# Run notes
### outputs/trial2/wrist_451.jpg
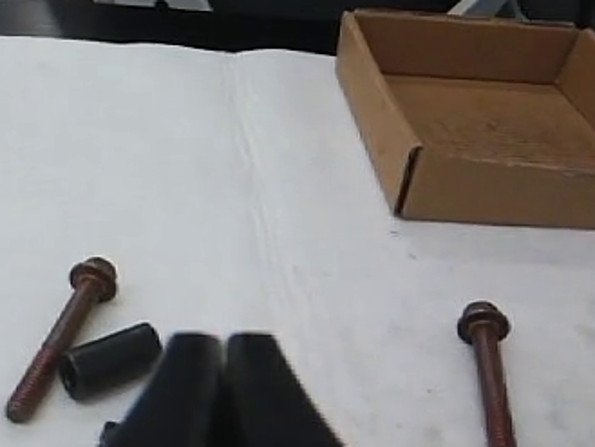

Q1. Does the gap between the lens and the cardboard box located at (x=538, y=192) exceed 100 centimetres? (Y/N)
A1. N

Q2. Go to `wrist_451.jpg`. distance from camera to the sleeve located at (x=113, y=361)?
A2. about 31.6 centimetres

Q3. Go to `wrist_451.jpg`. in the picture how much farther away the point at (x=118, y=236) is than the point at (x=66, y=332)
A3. about 6.7 centimetres

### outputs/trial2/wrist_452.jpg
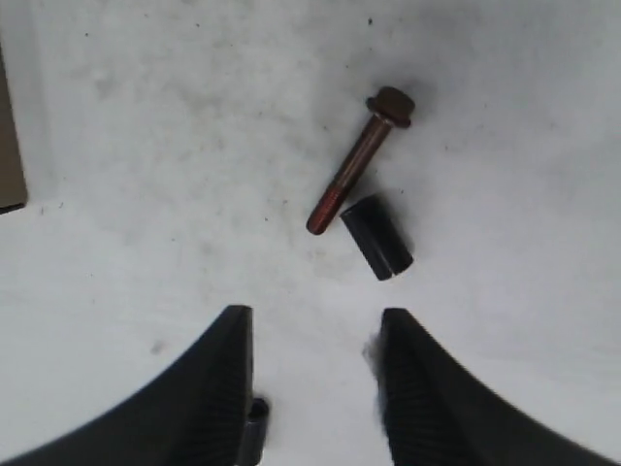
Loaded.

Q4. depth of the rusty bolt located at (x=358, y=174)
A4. about 19.8 centimetres

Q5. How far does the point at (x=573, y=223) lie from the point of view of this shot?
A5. about 18.0 centimetres

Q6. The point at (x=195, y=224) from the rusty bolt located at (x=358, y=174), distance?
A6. about 9.7 centimetres

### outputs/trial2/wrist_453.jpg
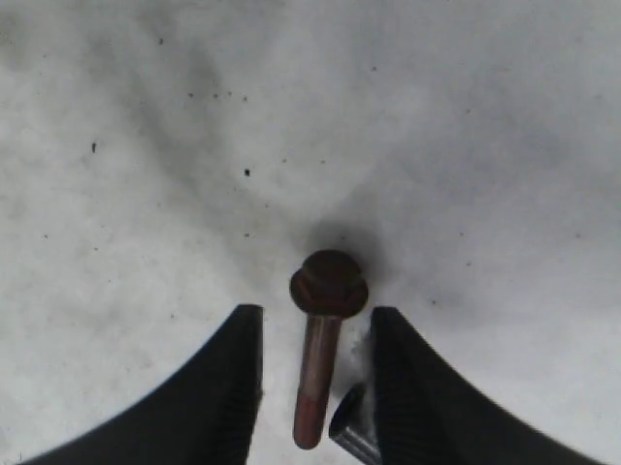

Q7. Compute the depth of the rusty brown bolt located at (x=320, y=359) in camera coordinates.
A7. about 13.1 centimetres

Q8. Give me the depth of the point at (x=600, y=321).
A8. about 11.5 centimetres

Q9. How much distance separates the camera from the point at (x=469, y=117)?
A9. about 10.4 centimetres

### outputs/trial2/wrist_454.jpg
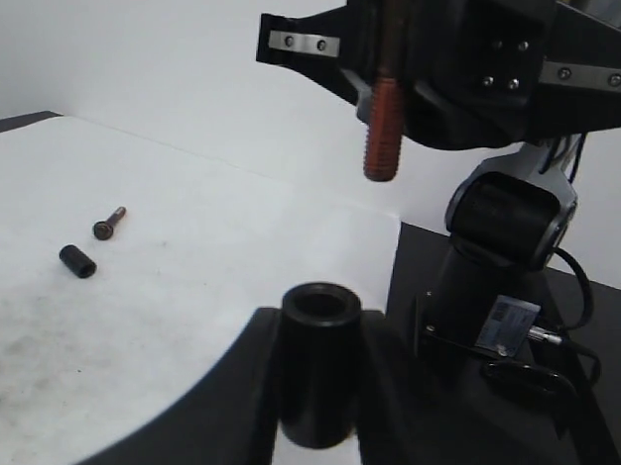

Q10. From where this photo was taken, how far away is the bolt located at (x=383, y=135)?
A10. about 12.0 centimetres

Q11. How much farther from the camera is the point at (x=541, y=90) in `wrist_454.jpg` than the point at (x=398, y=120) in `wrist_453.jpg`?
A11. 5.6 centimetres

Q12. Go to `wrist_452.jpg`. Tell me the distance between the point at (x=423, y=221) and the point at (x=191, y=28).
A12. about 13.5 centimetres

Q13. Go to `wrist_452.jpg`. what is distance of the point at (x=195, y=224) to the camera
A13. about 24.9 centimetres

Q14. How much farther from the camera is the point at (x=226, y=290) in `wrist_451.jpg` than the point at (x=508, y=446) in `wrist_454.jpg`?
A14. 30.9 centimetres

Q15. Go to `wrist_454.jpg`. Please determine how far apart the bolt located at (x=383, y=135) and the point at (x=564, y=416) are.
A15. about 41.0 centimetres

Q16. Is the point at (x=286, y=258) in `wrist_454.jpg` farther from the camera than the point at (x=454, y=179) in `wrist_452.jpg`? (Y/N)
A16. Y

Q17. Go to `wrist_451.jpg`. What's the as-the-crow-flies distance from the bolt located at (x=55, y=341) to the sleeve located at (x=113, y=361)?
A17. about 2.4 centimetres

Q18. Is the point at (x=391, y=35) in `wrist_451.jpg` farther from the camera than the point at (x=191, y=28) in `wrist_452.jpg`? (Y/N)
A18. Y

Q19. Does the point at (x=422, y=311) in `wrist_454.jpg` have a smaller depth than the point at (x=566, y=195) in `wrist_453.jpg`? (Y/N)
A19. N

